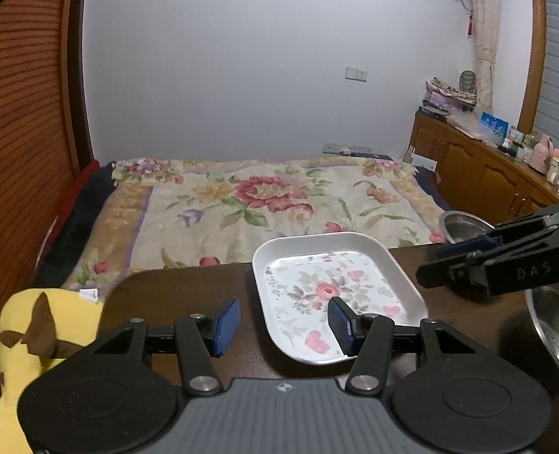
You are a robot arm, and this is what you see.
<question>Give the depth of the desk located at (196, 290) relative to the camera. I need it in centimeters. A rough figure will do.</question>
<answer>25 cm.</answer>
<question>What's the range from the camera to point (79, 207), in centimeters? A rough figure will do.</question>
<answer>68 cm.</answer>
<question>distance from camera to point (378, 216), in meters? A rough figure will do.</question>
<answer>0.90 m.</answer>
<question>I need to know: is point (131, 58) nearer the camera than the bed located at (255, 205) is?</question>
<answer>No.</answer>
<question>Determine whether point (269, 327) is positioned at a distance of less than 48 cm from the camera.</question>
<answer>Yes.</answer>
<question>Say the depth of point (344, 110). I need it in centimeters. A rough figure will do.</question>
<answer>184 cm.</answer>
